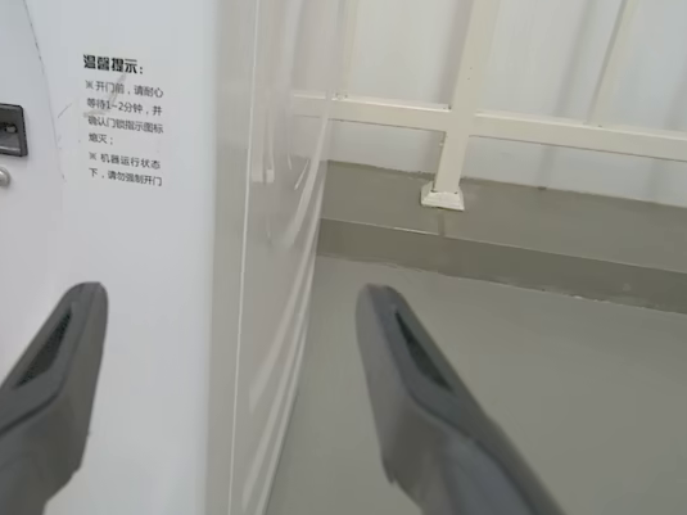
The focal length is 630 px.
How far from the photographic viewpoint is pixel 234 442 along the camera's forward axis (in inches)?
13.58

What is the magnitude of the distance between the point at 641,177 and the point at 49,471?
138.0 centimetres

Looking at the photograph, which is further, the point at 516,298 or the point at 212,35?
the point at 516,298

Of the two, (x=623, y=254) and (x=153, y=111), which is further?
(x=623, y=254)

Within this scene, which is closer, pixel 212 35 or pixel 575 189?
pixel 212 35

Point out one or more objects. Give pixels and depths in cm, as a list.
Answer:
- white railing (610, 138): 117.4 cm

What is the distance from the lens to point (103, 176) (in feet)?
0.738

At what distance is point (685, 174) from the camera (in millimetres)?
1298

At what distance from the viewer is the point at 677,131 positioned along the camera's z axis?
3.943 ft

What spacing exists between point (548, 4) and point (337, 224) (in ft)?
1.679

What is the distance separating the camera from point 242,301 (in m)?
0.298

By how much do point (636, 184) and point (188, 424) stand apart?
48.20 inches

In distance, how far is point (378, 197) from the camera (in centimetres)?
123.6

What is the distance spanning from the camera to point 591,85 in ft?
3.919

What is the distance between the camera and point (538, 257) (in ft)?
3.710

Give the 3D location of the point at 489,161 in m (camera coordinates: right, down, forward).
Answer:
(0.282, -0.191, 1.328)

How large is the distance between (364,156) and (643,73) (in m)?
0.488

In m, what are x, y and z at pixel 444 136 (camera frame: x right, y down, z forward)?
(0.176, -0.218, 1.192)
